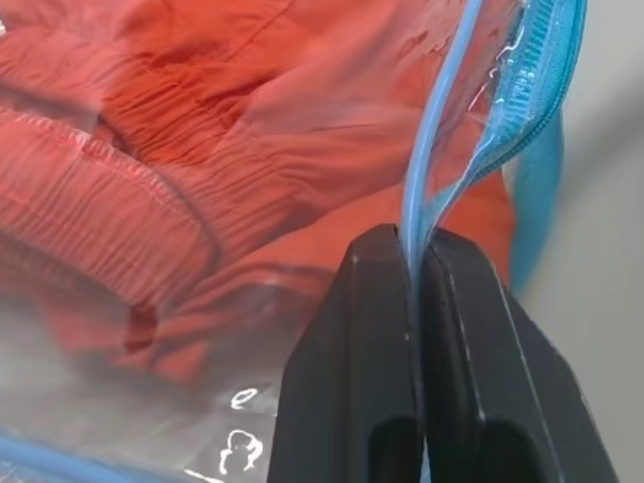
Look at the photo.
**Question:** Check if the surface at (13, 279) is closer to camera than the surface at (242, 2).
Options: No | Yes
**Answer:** Yes

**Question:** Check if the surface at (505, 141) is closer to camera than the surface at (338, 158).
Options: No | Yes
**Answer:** Yes

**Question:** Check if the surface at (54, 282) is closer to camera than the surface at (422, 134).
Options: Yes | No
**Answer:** No

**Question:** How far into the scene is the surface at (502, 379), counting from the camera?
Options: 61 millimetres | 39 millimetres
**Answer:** 61 millimetres

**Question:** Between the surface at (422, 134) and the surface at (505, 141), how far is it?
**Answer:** 17 millimetres

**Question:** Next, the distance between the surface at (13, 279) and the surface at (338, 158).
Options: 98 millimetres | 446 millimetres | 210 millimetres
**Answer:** 98 millimetres

